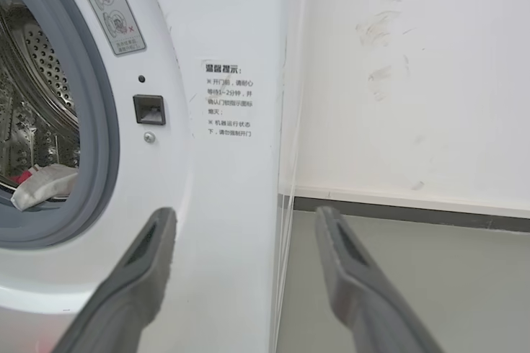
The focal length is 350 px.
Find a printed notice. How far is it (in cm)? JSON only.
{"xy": [231, 85], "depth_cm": 22.3}
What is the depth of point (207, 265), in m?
0.32
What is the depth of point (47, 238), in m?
0.37
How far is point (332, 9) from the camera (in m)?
0.71
